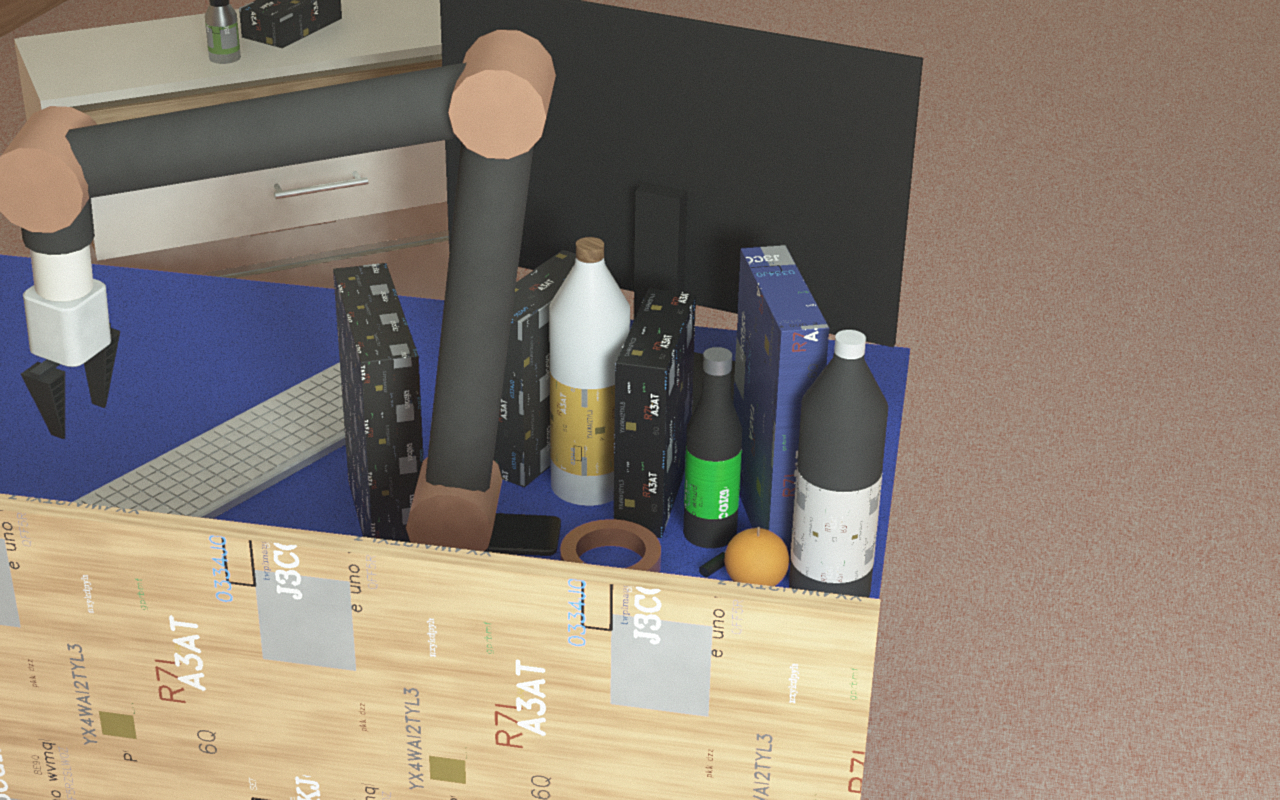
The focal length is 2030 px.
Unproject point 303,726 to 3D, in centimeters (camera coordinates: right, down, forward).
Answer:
(-26.5, 25.7, 159.9)

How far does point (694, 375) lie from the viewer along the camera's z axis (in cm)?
252.5

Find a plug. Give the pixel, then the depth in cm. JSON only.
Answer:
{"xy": [713, 565], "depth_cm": 218.9}

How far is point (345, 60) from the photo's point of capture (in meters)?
3.106

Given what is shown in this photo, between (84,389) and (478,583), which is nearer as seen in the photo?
(478,583)

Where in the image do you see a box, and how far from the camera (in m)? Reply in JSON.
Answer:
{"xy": [653, 408], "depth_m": 2.160}

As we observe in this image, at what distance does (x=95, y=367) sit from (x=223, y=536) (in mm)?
496

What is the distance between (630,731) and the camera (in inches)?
60.69

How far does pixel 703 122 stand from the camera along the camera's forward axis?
230.5cm

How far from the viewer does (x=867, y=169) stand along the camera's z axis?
88.76 inches

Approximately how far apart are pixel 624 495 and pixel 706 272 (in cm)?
32.5

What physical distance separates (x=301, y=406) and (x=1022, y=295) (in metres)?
2.129

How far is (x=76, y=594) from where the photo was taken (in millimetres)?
1568

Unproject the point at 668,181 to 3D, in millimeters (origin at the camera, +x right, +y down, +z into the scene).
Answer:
(33, -254, 2362)

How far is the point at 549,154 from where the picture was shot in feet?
7.897

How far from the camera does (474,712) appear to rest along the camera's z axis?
1559 mm

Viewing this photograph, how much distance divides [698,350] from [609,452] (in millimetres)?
365

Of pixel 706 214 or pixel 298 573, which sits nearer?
pixel 298 573

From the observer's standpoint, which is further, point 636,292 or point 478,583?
point 636,292
